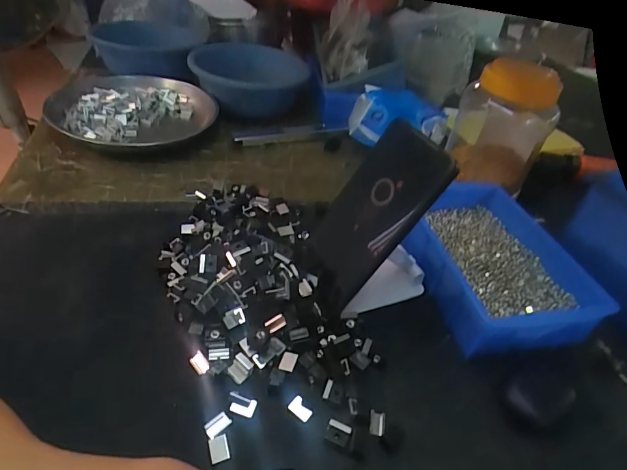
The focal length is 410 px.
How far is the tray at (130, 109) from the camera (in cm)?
59.7
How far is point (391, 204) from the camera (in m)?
0.33
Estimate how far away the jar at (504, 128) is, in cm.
50.6
